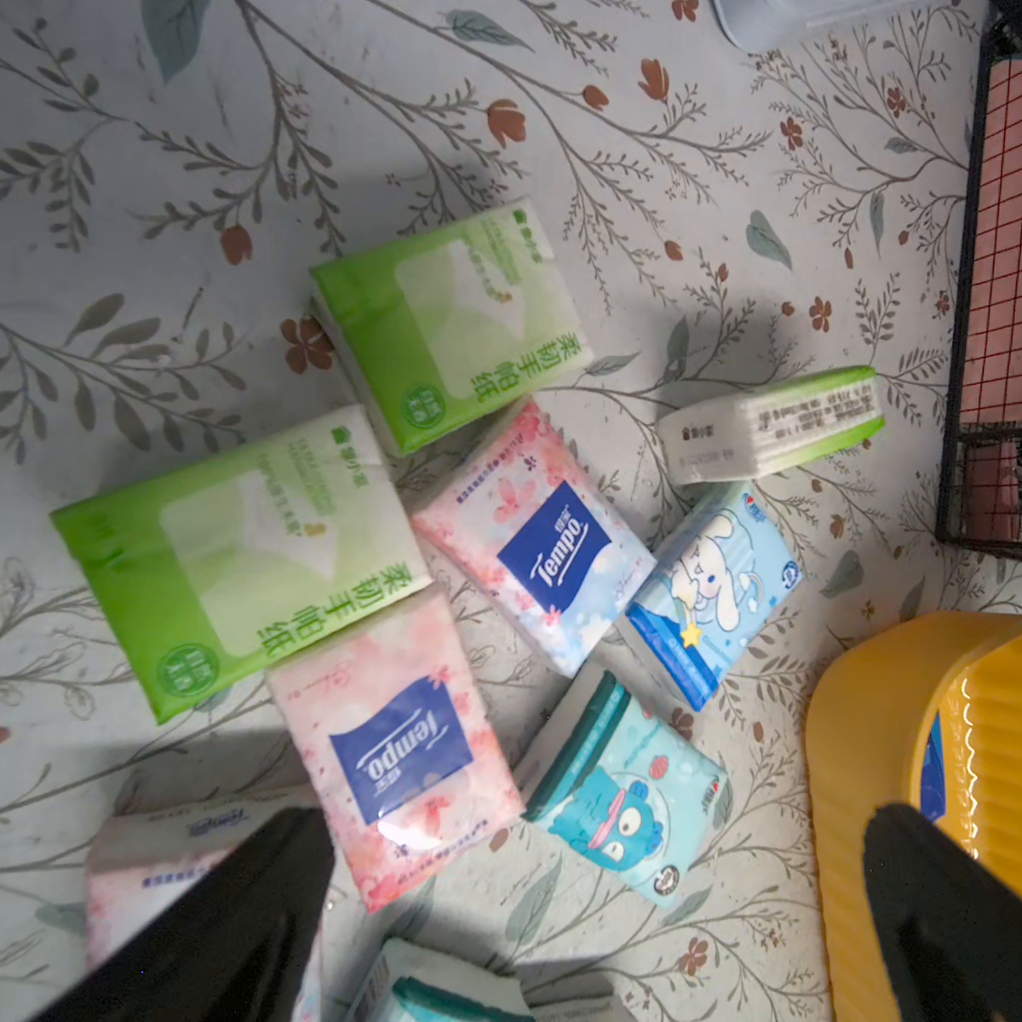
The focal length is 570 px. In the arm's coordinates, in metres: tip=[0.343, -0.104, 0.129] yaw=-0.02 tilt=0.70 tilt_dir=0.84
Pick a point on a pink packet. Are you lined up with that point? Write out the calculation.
Pink packet: pixel (376, 693)
Where the gripper would land if lowered vertically: (447, 705)
Error right in the image: about -0.020 m
Error up in the image: about 0.006 m
Image right, in the arm's axes = (cos(yaw), sin(yaw)) = (cos(-0.02), sin(-0.02)) = (1.000, -0.020)
Image up, in the arm's axes = (-sin(yaw), cos(yaw)) = (0.020, 1.000)
Move = error right * image right + error up * image up = -0.020 * (1.000, -0.020) + 0.006 * (0.020, 1.000) = (-0.020, 0.006) m
Target = tip + move = (0.343, -0.104) + (-0.020, 0.006) = (0.323, -0.098) m
Distance to move = sqrt((-0.020)^2 + 0.006^2) = 0.021 m
Lined up (within 0.02 m)? 0.021 >= 0.02, so no
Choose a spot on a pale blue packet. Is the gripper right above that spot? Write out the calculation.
Pale blue packet: pixel (727, 572)
Where the gripper would land if lowered vertically: (447, 705)
Error right in the image: about 0.108 m
Error up in the image: about 0.033 m
Image right, in the arm's axes = (cos(yaw), sin(yaw)) = (cos(-0.02), sin(-0.02)) = (1.000, -0.020)
Image up, in the arm's axes = (-sin(yaw), cos(yaw)) = (0.020, 1.000)
Move = error right * image right + error up * image up = 0.108 * (1.000, -0.020) + 0.033 * (0.020, 1.000) = (0.109, 0.031) m
Target = tip + move = (0.343, -0.104) + (0.109, 0.031) = (0.452, -0.073) m
Distance to move = sqrt(0.109^2 + 0.031^2) = 0.113 m
Lined up (within 0.02 m)? 0.113 >= 0.02, so no
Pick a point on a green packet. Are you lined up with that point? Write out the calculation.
Green packet: pixel (239, 555)
Where the gripper would land if lowered vertically: (447, 705)
Error right in the image: about -0.053 m
Error up in the image: about 0.042 m
Image right, in the arm's axes = (cos(yaw), sin(yaw)) = (cos(-0.02), sin(-0.02)) = (1.000, -0.020)
Image up, in the arm's axes = (-sin(yaw), cos(yaw)) = (0.020, 1.000)
Move = error right * image right + error up * image up = -0.053 * (1.000, -0.020) + 0.042 * (0.020, 1.000) = (-0.052, 0.043) m
Target = tip + move = (0.343, -0.104) + (-0.052, 0.043) = (0.291, -0.061) m
Distance to move = sqrt((-0.052)^2 + 0.043^2) = 0.067 m
Lined up (within 0.02 m)? 0.067 >= 0.02, so no
